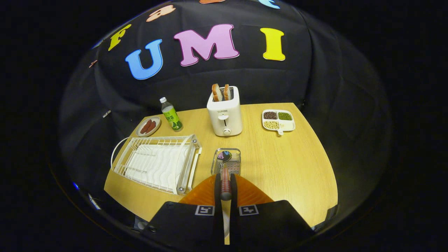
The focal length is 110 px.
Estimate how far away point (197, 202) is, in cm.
7.7
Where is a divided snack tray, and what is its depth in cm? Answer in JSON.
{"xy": [275, 124], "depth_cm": 44.6}
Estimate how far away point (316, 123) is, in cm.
67.2
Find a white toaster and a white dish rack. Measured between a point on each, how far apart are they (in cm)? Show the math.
White toaster: at (224, 110), depth ≈ 37.0 cm
White dish rack: at (156, 159), depth ≈ 39.9 cm
Offset across the image ≈ 35.9 cm
Depth offset = 39.9 - 37.0 = 2.9 cm
Straight-line distance = sqrt(offset across the image^2 + depth offset^2) = sqrt(35.9^2 + 2.9^2) = 36.0 cm
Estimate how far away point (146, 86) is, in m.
0.578
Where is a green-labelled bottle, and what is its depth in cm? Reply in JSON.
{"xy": [168, 110], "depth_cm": 44.9}
